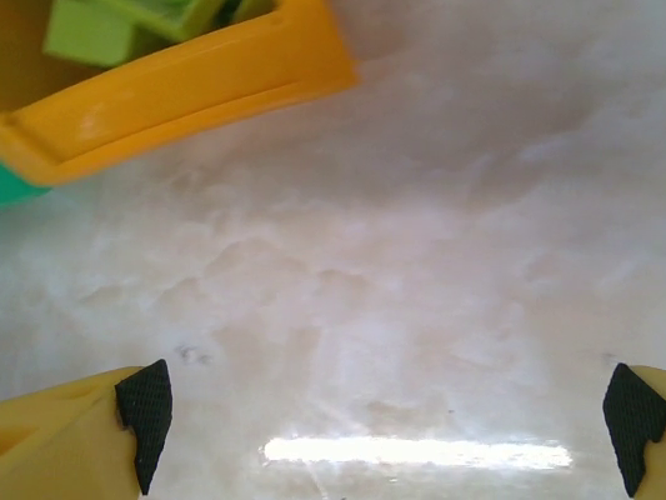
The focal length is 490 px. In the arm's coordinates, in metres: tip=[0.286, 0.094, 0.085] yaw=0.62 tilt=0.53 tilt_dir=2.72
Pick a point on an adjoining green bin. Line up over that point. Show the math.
Adjoining green bin: at (3, 188)
Where the gripper would land: (447, 309)
Error right in the image ≈ -0.149 m
Error up in the image ≈ 0.041 m
Image right, in the arm's axes = (cos(yaw), sin(yaw)) = (cos(0.62), sin(0.62)) = (0.814, 0.581)
Image up, in the arm's axes = (-sin(yaw), cos(yaw)) = (-0.581, 0.814)
Move = error right · image right + error up · image up = -0.149 · (0.814, 0.581) + 0.041 · (-0.581, 0.814) = (-0.145, -0.053) m
Goal = tip + move = (0.286, 0.094) + (-0.145, -0.053) = (0.141, 0.041) m
Length of the move = √((-0.145)² + (-0.053)²) = 0.154 m
Lined up already (within 0.02 m)? 0.154 ≥ 0.02, so no
